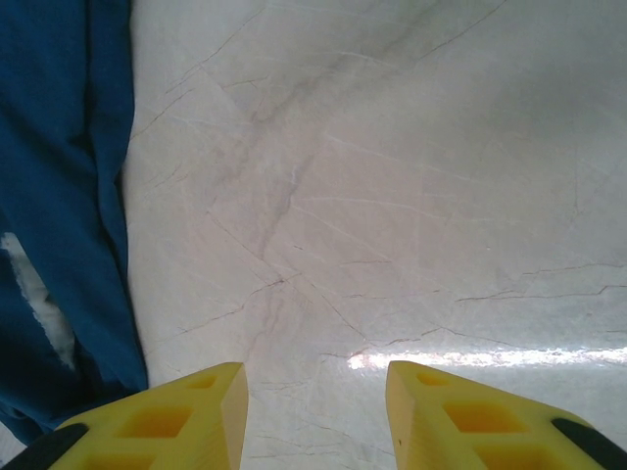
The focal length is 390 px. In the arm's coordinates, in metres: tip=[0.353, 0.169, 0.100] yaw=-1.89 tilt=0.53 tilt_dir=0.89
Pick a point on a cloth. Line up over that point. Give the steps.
Cloth: pixel (71, 350)
Spot straight below the gripper: (410, 266)
Gap right in the picture: about -0.268 m
Gap up in the picture: about -0.112 m
Picture right, in the arm's axes = (cos(yaw), sin(yaw)) = (cos(-1.89), sin(-1.89)) = (-0.314, -0.949)
Picture up, in the arm's axes = (-sin(yaw), cos(yaw)) = (0.949, -0.314)
Move = gap right * picture right + gap up * picture up = -0.268 * (-0.314, -0.949) + (-0.112) * (0.949, -0.314) = (-0.022, 0.289) m
Target = tip + move = (0.353, 0.169) + (-0.022, 0.289) = (0.331, 0.458) m
Distance to move = sqrt((-0.022)^2 + 0.289^2) = 0.290 m
Lined up to begin with (within 0.02 m)? 0.290 >= 0.02, so no
